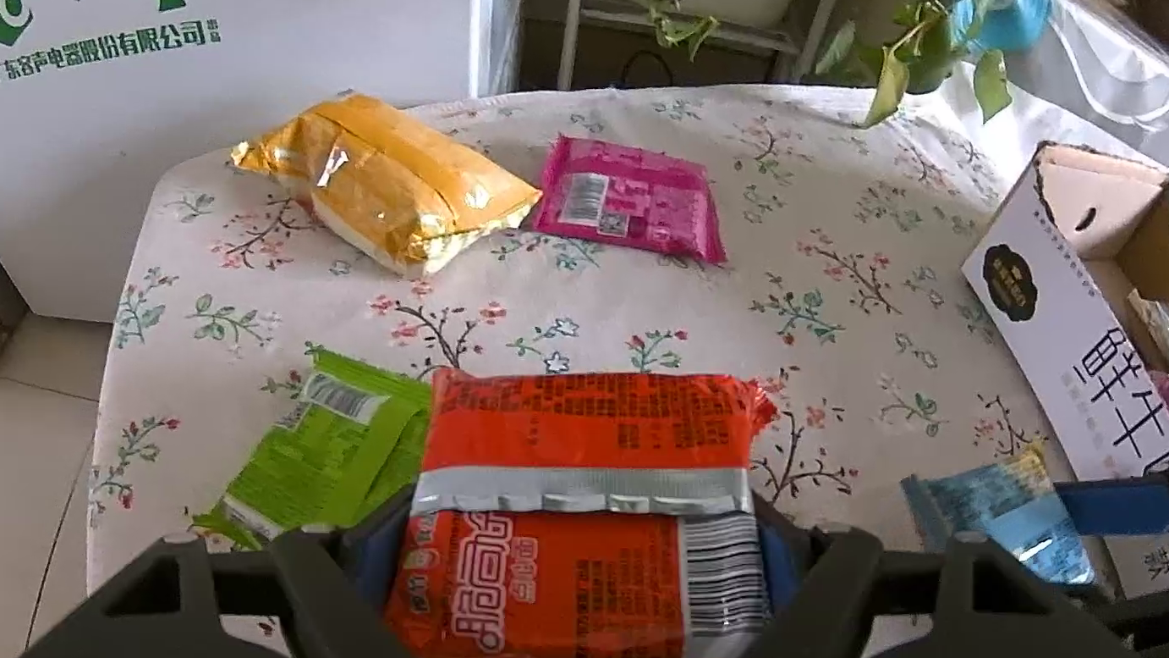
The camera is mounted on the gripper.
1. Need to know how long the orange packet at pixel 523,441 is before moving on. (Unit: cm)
6.9
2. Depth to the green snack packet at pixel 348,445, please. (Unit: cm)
18.9
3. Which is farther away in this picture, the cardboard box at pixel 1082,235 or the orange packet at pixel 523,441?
cardboard box
